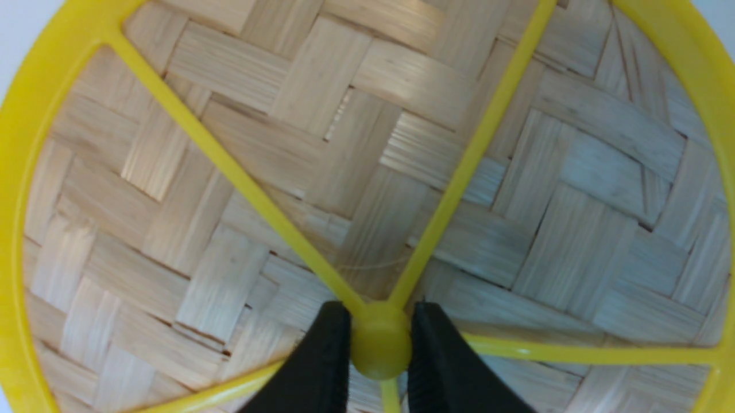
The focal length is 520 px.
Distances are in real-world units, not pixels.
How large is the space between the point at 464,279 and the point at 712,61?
0.279ft

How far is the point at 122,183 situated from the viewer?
0.14m

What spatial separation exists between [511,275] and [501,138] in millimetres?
36

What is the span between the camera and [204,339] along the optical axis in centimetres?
13.3

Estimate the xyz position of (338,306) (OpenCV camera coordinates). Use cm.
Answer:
(-0.7, 2.0, 11.3)

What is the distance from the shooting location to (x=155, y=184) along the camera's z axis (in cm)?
13.5

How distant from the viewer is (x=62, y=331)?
142mm

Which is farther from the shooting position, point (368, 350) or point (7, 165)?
point (7, 165)

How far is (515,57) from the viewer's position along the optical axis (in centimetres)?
13.2

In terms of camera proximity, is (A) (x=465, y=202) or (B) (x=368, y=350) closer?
(B) (x=368, y=350)

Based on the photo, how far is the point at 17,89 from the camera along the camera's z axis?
5.44 inches

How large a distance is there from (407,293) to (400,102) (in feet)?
0.16

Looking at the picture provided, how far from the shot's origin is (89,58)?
5.43 inches

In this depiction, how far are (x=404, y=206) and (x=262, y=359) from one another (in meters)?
0.05

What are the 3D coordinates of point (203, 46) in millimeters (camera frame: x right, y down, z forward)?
(-43, -43, 133)

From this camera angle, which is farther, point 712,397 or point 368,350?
point 712,397

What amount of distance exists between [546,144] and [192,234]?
94 mm

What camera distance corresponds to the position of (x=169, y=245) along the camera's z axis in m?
0.14

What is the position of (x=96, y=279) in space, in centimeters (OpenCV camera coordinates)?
(-7.2, 1.7, 13.8)

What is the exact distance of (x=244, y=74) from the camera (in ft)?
0.44

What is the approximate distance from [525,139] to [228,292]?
0.09 meters
